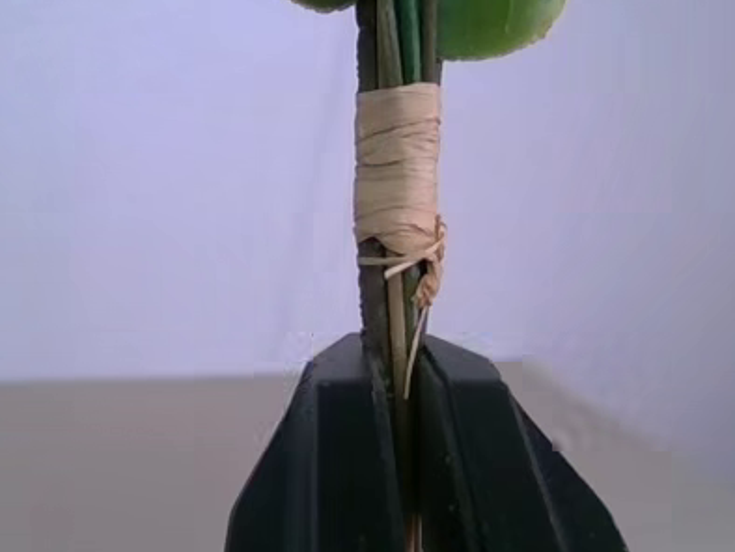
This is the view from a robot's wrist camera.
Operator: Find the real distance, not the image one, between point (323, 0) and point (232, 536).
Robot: They're about 7.3 cm apart.
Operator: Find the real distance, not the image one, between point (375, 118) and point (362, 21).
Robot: They're about 1.5 cm apart.
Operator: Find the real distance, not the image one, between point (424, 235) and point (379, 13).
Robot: They're about 3.0 cm apart.
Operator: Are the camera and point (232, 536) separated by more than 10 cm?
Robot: no
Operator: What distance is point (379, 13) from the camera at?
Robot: Around 9.7 cm.
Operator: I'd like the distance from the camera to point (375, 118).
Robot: About 9.6 cm.
